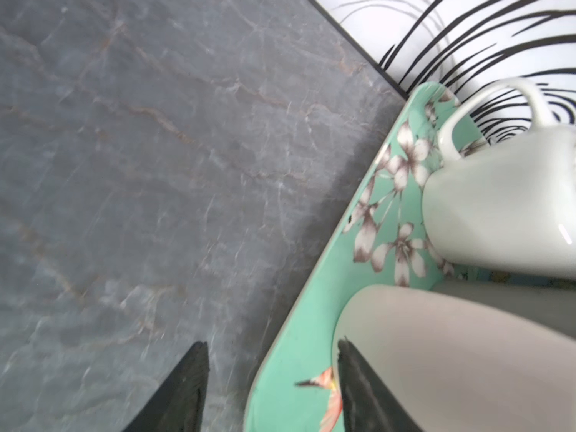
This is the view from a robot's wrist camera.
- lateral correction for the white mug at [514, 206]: right
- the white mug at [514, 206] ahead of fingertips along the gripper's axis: 0.07 metres
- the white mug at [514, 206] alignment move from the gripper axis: right by 0.14 metres, up by 0.02 metres
